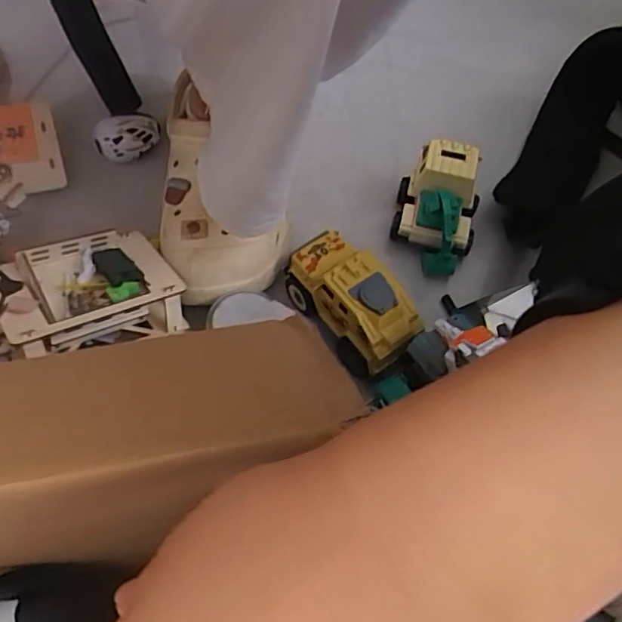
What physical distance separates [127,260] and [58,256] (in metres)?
0.047

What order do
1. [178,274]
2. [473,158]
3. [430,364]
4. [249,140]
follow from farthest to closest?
[473,158] > [178,274] > [430,364] > [249,140]

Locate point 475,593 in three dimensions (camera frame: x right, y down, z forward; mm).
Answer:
(26, 44, 90)

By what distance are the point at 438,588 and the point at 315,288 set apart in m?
0.349

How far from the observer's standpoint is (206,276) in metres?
0.428

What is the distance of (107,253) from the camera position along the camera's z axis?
0.427m

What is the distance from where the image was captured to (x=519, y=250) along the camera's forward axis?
20.50 inches

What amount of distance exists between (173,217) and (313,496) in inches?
15.07

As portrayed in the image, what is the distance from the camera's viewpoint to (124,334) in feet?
1.470

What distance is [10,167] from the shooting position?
1.639ft

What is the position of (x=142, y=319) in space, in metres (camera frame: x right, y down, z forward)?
(-0.127, 0.007, 0.436)

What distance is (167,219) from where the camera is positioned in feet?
1.479

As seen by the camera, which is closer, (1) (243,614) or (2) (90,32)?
(1) (243,614)

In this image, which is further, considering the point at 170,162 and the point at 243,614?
the point at 170,162

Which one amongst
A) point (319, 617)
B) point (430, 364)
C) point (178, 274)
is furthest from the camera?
point (178, 274)

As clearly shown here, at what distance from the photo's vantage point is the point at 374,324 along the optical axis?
1.348 ft

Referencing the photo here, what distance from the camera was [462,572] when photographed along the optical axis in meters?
0.089

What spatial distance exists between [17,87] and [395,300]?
1.674 feet

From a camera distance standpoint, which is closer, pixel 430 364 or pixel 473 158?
pixel 430 364

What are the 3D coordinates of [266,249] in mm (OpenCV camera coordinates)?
(-36, -49, 459)

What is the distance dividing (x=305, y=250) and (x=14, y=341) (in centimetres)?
21.4

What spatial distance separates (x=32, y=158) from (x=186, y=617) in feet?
1.608

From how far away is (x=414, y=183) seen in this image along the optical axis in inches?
19.72
